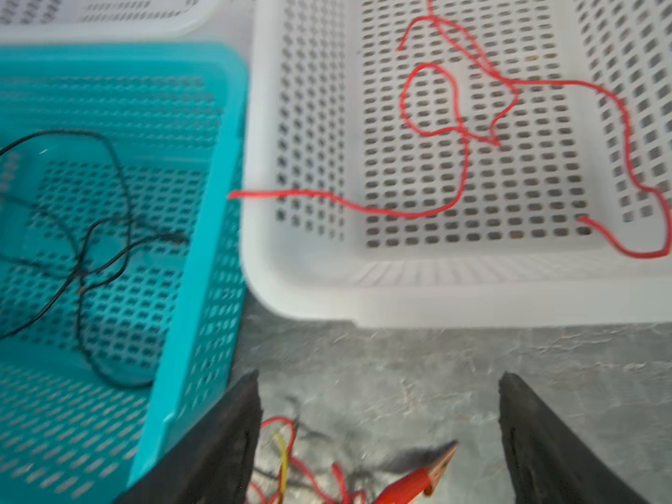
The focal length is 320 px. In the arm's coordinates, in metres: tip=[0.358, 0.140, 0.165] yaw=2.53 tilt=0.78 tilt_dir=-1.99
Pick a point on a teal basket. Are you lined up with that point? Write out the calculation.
Teal basket: at (34, 434)
Where the gripper would land if lowered straight down: (411, 344)
Offset right in the image ≈ -0.238 m
Offset up in the image ≈ -0.049 m
Image right, in the arm's axes = (cos(yaw), sin(yaw)) = (cos(2.53), sin(2.53)) = (-0.819, 0.574)
Image up, in the arm's axes = (-sin(yaw), cos(yaw)) = (-0.574, -0.819)
Move = offset right * image right + offset up * image up = -0.238 * (-0.819, 0.574) + (-0.049) * (-0.574, -0.819) = (0.223, -0.096) m
Target = tip + move = (0.358, 0.140) + (0.223, -0.096) = (0.581, 0.044) m
Distance to move = sqrt(0.223^2 + (-0.096)^2) = 0.243 m
Lined up (within 0.02 m)? 0.243 >= 0.02, so no
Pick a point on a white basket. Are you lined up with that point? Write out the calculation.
White basket: at (647, 17)
Where the gripper would land if lowered straight down: (411, 344)
Offset right in the image ≈ 0.160 m
Offset up in the image ≈ 0.189 m
Image right, in the arm's axes = (cos(yaw), sin(yaw)) = (cos(2.53), sin(2.53)) = (-0.819, 0.574)
Image up, in the arm's axes = (-sin(yaw), cos(yaw)) = (-0.574, -0.819)
Move = offset right * image right + offset up * image up = 0.160 * (-0.819, 0.574) + 0.189 * (-0.574, -0.819) = (-0.240, -0.063) m
Target = tip + move = (0.358, 0.140) + (-0.240, -0.063) = (0.118, 0.077) m
Distance to move = sqrt((-0.240)^2 + (-0.063)^2) = 0.248 m
Lined up (within 0.02 m)? 0.248 >= 0.02, so no
